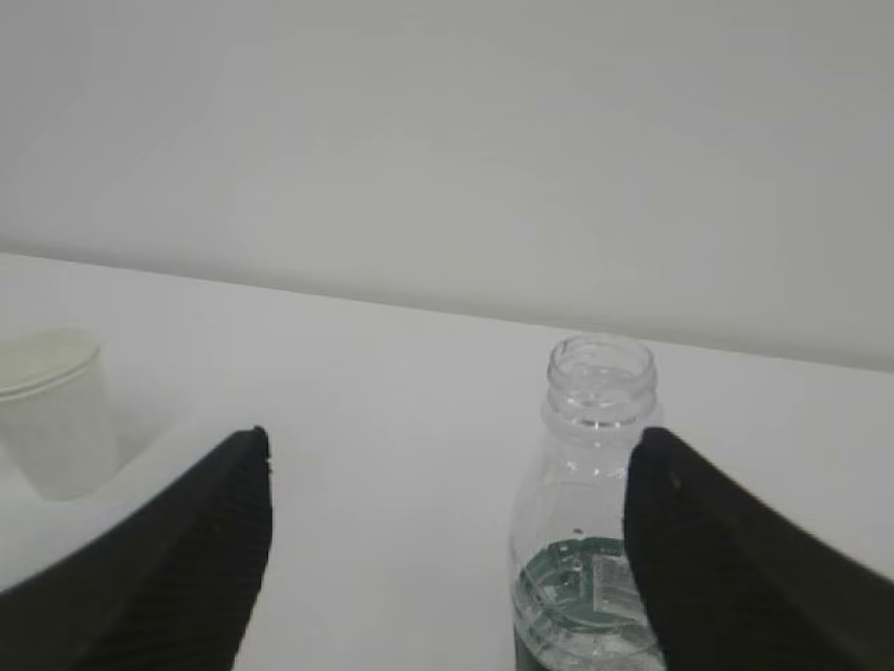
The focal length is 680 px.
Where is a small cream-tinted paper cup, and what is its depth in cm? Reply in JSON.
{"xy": [57, 434], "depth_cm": 38.4}
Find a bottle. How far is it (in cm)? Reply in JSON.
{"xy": [579, 611], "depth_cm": 20.6}
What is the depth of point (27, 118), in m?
0.678
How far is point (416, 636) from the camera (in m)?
0.312
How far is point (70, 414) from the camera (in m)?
0.386
